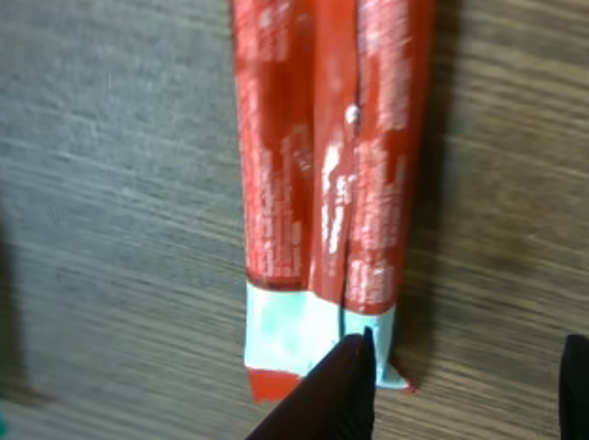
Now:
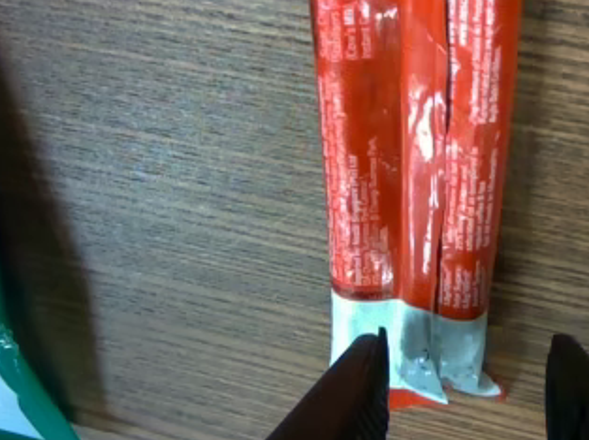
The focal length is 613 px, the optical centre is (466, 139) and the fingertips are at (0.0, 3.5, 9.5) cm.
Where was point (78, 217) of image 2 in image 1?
[2, 192]
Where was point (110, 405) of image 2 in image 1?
[29, 380]
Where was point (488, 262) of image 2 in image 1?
[396, 261]
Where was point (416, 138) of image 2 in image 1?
[329, 138]
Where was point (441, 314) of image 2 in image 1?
[347, 308]
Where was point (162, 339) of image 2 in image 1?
[84, 317]
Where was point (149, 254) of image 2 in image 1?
[73, 233]
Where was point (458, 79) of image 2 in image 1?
[368, 86]
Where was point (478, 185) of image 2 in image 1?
[385, 187]
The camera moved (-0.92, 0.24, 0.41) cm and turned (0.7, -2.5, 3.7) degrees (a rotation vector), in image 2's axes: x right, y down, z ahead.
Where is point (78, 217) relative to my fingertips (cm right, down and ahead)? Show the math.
Same point in image 1: (2, 192)
Lens distortion: small
With the camera's turn undone = (2, 192) rotated by (-0.7, 2.5, -3.7) degrees = (47, 226)
Parallax in x = 47 − 78 = -31 px
Pixels from centre = 47 − 466 = -419 px
Depth = (focal length × move right − pixels from centre × move ahead) ÷ parallax = (613 × (-0.92) − (-419) × 0.41) ÷ (-31) = (-563.96 − (-171.79)) ÷ (-31) = -392.17 ÷ (-31) = 12.7 cm
Right of the camera = (x − centre x) × depth ÷ focal length = (78 − 466) × 12.7 ÷ 613 = -8.0 cm
Down from the camera = (y − centre y) × depth ÷ focal length = (217 − 139) × 12.7 ÷ 613 = 1.6 cm
Offset = (right, down, depth) − fingertips = (-8.0, 1.6, 12.7) − (0.0, 3.5, 9.5) = (-8.0, -1.9, 3.2) cm
Between the fingers? no
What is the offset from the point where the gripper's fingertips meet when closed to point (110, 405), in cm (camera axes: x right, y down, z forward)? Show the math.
Same point in image 1: (29, 380)
Lens distortion: small
With the camera's turn undone = (29, 380) rotated by (-0.7, 2.5, -3.7) degrees = (82, 408)
Parallax in x = 82 − 110 = -28 px
Pixels from centre = 82 − 466 = -384 px
Depth = (focal length × move right − pixels from centre × move ahead) ÷ parallax = (613 × (-0.92) − (-384) × 0.41) ÷ (-28) = (-563.96 − (-157.44)) ÷ (-28) = -406.52 ÷ (-28) = 14.5 cm
Right of the camera = (x − centre x) × depth ÷ focal length = (110 − 466) × 14.5 ÷ 613 = -8.4 cm
Down from the camera = (y − centre y) × depth ÷ focal length = (405 − 139) × 14.5 ÷ 613 = 6.3 cm
Offset = (right, down, depth) − fingertips = (-8.4, 6.3, 14.5) − (0.0, 3.5, 9.5) = (-8.4, 2.8, 5.0) cm
Between the fingers? no
